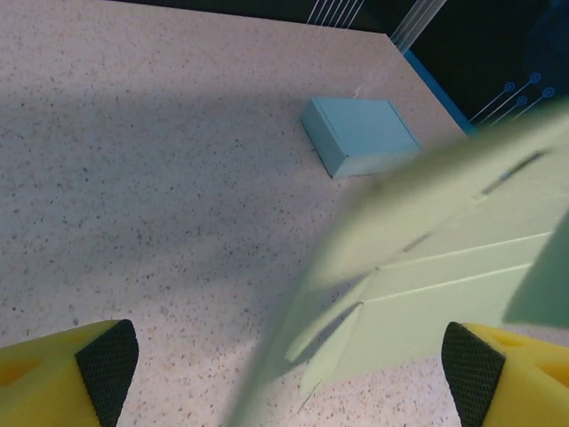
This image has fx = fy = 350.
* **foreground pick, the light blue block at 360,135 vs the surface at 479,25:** the light blue block at 360,135
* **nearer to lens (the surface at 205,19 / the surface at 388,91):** the surface at 205,19
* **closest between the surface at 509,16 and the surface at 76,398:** the surface at 76,398
